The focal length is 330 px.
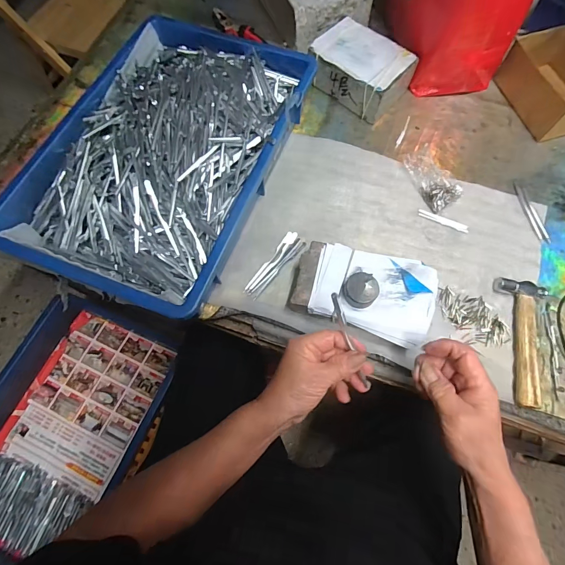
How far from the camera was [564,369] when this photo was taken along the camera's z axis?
399 mm

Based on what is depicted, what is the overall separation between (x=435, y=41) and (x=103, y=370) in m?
0.795

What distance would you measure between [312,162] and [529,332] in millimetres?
369

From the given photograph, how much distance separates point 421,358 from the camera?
328 millimetres

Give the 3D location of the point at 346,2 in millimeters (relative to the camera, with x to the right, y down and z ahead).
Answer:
(100, -439, 515)

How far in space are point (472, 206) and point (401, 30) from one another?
0.310m

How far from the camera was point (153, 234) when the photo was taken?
1.449ft

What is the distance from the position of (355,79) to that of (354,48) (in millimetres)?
52

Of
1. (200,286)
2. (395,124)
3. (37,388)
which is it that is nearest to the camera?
(200,286)

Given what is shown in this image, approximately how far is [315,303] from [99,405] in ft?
1.645

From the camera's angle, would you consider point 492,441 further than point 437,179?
No

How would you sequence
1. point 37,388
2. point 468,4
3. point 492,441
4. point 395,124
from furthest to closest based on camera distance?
1. point 37,388
2. point 395,124
3. point 468,4
4. point 492,441

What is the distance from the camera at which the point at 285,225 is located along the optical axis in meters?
0.474

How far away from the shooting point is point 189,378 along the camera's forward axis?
0.586 metres

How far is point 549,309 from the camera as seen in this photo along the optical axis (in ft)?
1.404

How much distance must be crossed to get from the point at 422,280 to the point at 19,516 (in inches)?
28.96

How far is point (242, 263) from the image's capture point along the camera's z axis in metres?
0.454

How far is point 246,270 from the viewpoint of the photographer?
1.476 ft

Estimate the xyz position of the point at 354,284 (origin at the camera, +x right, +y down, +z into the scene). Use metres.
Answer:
(0.083, 0.002, 0.384)

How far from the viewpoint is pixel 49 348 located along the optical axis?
0.657 meters

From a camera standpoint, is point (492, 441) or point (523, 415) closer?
point (492, 441)

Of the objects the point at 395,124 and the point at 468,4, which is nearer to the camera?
the point at 468,4

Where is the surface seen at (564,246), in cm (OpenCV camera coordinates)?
(39.3, -5.0, 45.5)
